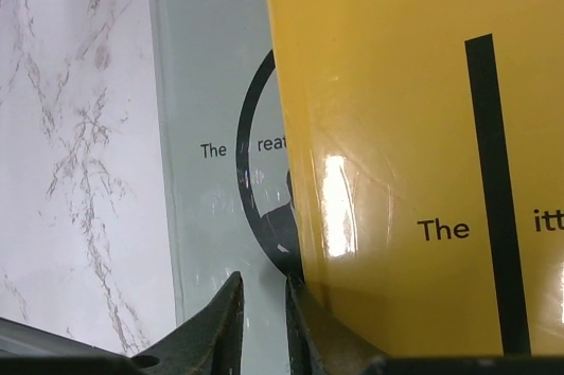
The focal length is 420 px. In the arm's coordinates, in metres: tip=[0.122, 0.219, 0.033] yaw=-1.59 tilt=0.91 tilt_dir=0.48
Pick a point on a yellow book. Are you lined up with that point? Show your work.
Yellow book: pixel (446, 90)
Going straight down, the gripper lands at: (276, 276)
Error right in the picture ≈ 0.060 m
Error up in the picture ≈ 0.059 m
Picture right, in the arm's axes = (cos(yaw), sin(yaw)) = (cos(-1.59), sin(-1.59)) = (-0.019, -1.000)
Picture up, in the arm's axes = (-sin(yaw), cos(yaw)) = (1.000, -0.019)
Move = error right × picture right + error up × picture up = 0.060 × (-0.019, -1.000) + 0.059 × (1.000, -0.019) = (0.058, -0.061) m
New position = tip + move = (0.122, 0.219) + (0.058, -0.061) = (0.180, 0.158) m
Distance to move = √(0.058² + (-0.061)²) = 0.084 m
Lined up (within 0.02 m)? 0.084 ≥ 0.02, so no
